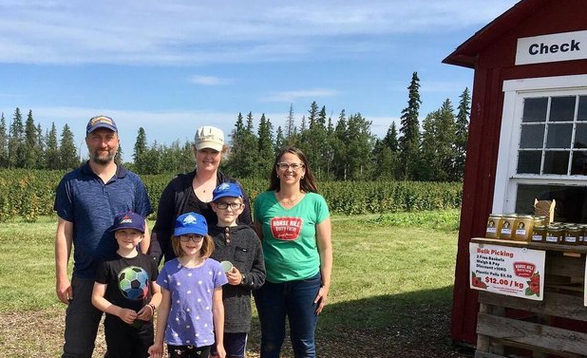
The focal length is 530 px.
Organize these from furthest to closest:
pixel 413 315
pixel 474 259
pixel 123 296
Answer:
pixel 413 315
pixel 474 259
pixel 123 296

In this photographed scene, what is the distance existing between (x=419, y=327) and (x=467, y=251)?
1.54 metres

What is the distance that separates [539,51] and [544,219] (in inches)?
65.9

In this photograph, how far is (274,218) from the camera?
3576 mm

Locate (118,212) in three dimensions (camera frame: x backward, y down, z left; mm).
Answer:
(-3410, 215, 1136)

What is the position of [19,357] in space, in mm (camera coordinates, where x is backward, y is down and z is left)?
(-4955, 1681, 2579)

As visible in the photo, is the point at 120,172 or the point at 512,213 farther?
the point at 512,213

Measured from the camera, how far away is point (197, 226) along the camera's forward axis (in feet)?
10.2

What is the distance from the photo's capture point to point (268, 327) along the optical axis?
146 inches

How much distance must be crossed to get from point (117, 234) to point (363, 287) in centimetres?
604

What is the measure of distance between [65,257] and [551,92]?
4334 millimetres

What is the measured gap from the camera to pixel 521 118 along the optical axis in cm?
507

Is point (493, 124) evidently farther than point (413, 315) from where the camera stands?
No

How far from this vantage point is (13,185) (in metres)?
21.2

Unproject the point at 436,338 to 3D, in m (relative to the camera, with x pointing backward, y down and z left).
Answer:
(-6.03, 1.83, -1.64)

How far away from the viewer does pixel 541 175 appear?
4.89 m

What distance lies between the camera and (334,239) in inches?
579

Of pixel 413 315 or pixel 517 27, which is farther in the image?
pixel 413 315

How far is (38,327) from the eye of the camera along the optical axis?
234 inches

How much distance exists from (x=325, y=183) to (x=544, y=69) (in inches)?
961

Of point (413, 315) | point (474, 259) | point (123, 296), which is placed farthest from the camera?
point (413, 315)

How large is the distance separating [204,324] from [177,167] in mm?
69496

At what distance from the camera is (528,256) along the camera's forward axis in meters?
4.20
